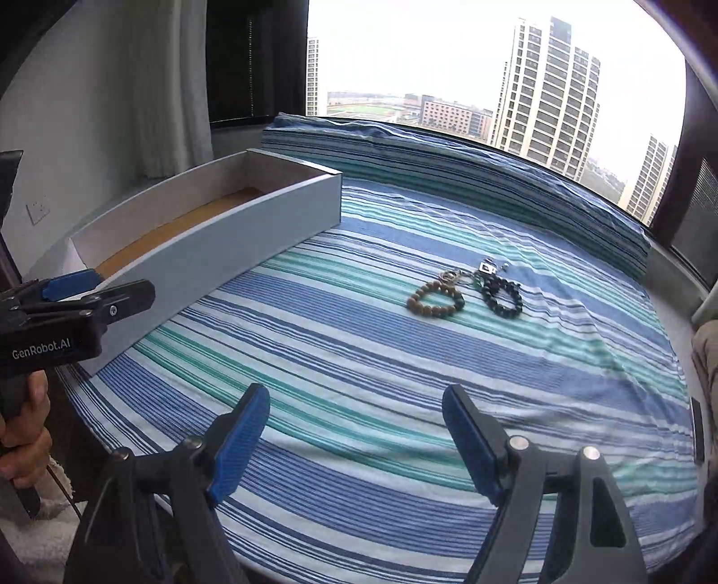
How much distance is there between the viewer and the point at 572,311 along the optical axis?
0.362 meters

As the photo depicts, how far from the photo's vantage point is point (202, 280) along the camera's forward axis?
0.328m

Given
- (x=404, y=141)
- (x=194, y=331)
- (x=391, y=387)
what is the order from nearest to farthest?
(x=391, y=387)
(x=194, y=331)
(x=404, y=141)

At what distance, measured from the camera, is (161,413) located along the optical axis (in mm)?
223

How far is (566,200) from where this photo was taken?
49.2cm

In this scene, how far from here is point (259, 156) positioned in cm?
51.3

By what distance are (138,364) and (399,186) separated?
0.645m

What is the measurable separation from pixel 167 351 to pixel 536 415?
0.438 metres

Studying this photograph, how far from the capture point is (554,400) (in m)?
0.256

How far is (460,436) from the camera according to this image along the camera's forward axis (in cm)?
9.4

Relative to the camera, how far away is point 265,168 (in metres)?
0.522

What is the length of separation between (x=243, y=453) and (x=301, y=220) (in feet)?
1.247

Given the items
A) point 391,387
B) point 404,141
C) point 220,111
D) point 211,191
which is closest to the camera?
point 391,387

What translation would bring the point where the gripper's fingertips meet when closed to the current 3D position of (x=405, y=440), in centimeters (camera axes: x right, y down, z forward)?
(4.6, 8.4, 10.3)

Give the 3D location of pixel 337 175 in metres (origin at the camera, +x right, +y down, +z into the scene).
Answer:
(-0.028, -0.216, 0.408)

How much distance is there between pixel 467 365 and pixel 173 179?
625 mm

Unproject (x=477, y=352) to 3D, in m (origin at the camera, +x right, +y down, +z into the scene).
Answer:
(0.147, 0.051, 0.305)

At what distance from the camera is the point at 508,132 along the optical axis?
579mm

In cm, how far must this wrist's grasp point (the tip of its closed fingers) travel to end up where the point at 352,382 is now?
15.0

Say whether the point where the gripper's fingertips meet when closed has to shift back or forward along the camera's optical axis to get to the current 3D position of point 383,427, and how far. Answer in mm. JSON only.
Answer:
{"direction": "forward", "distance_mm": 113}

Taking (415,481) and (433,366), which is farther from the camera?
(433,366)

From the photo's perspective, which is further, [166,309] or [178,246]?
[166,309]

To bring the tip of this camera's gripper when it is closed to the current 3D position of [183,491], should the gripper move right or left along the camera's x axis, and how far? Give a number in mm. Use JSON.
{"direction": "left", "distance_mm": 47}

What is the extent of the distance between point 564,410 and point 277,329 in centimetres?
36.3

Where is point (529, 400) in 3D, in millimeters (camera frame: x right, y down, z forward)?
(201, 105, 258)

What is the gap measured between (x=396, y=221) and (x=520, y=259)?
0.814 ft
